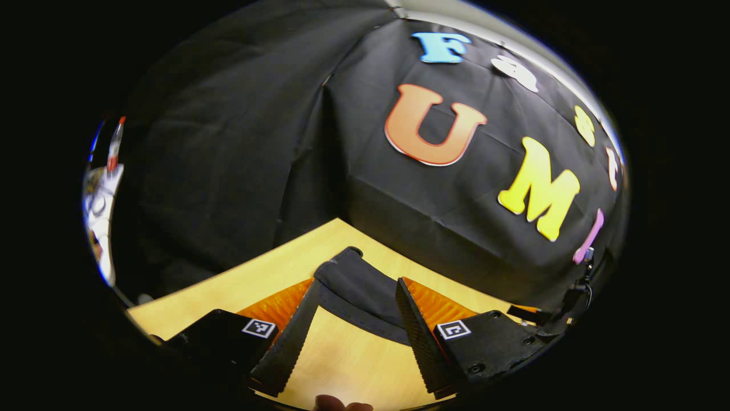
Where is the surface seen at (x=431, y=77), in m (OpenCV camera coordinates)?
(0.238, -0.520, 0.448)

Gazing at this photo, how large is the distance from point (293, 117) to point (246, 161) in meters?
0.243

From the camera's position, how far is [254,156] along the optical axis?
534 mm

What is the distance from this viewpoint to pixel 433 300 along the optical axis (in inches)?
3.93

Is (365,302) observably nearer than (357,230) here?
Yes

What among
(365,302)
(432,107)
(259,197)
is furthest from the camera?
(259,197)

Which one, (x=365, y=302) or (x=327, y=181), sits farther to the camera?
(x=327, y=181)

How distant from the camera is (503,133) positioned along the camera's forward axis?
411 mm

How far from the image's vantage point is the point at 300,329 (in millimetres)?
84

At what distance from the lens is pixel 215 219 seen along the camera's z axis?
53.5cm

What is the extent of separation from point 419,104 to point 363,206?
0.434 metres

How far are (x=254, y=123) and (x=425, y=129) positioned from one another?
563 mm

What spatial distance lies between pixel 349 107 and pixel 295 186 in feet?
1.311

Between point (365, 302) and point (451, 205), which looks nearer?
point (365, 302)

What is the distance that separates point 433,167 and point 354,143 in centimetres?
27.3

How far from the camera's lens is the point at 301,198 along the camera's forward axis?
70.1cm

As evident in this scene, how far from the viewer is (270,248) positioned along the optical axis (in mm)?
725

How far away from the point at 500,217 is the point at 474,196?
0.420 feet

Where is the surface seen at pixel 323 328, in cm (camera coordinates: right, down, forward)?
(-7.2, 24.3, 25.3)

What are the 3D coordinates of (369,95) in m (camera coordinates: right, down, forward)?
(0.022, -0.444, 0.520)

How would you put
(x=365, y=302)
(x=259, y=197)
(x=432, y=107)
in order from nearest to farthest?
1. (x=365, y=302)
2. (x=432, y=107)
3. (x=259, y=197)

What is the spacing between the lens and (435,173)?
0.507 meters

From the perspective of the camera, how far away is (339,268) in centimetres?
41.8
